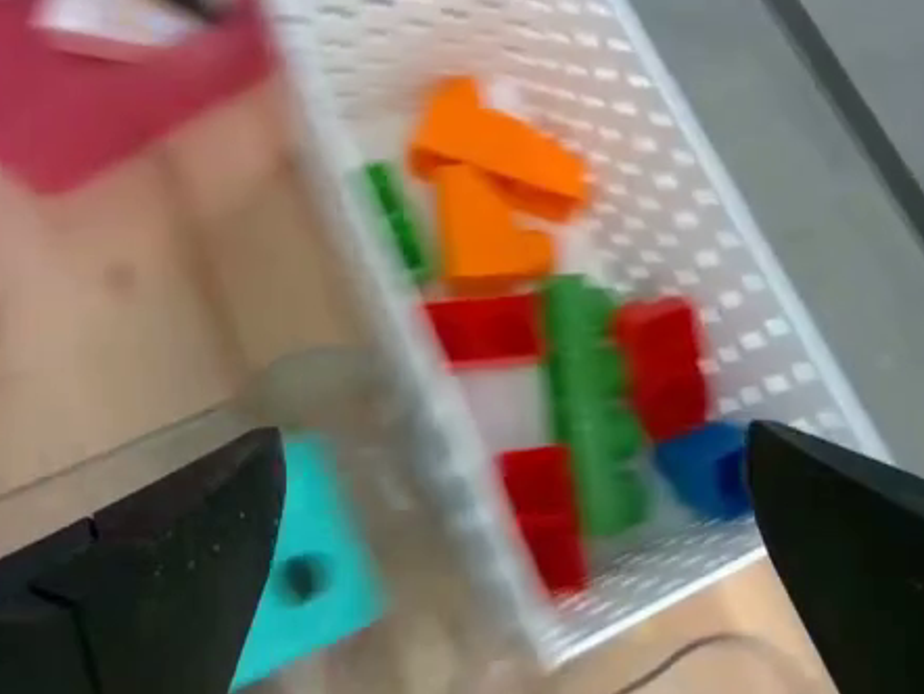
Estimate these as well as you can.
Looking at the image, is the blue block seen at (701, 458) situated on the gripper's left or right?
Answer:
right
So if I just push forward from here, do I pass within 30 millimeters of the red block seen at (486, 329)? Return a boolean.
Answer:
false
How far forward, along the gripper's axis, is the blue block seen at (701, 458) from the tips of the jaws?
Answer:
172 millimeters
What is the projected distance from the fingertips to the red block seen at (486, 329) along the approach direction?
Answer:
214 millimeters
